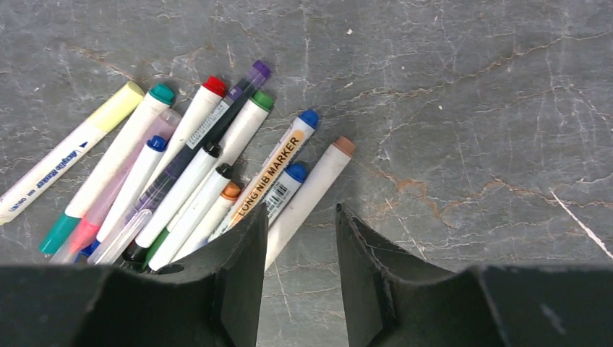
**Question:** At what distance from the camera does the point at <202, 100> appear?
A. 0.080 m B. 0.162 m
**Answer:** B.

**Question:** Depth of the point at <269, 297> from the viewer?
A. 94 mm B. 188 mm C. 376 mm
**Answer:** B.

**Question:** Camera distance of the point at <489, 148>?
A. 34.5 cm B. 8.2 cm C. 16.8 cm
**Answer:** C.

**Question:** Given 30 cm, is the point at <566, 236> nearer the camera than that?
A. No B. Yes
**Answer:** B.

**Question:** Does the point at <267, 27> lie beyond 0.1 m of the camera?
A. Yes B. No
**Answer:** A.

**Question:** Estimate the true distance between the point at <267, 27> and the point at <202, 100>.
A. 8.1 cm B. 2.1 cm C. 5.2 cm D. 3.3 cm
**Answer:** C.

